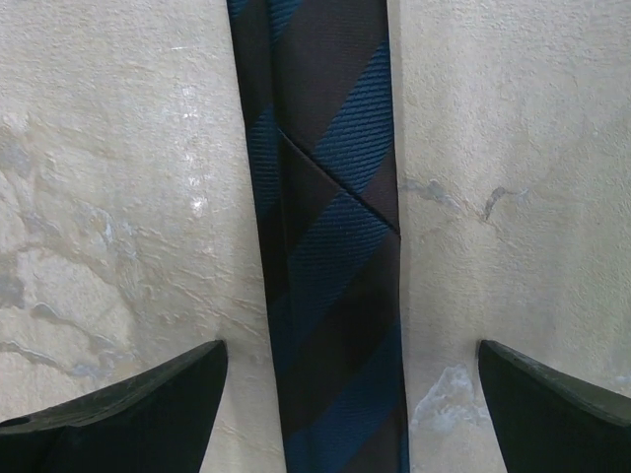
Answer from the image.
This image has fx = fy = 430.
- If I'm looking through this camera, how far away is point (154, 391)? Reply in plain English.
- 9.4 centimetres from the camera.
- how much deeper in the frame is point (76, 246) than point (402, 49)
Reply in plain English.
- Around 2.9 centimetres deeper.
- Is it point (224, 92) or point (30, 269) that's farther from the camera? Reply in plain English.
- Farther: point (30, 269)
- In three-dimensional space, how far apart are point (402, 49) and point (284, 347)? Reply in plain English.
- Straight line: 10.3 centimetres.
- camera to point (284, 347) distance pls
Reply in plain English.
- Close to 15.0 centimetres.
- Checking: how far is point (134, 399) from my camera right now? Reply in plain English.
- The camera is 8.9 centimetres from point (134, 399).
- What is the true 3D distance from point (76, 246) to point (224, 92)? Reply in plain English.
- About 7.2 centimetres.
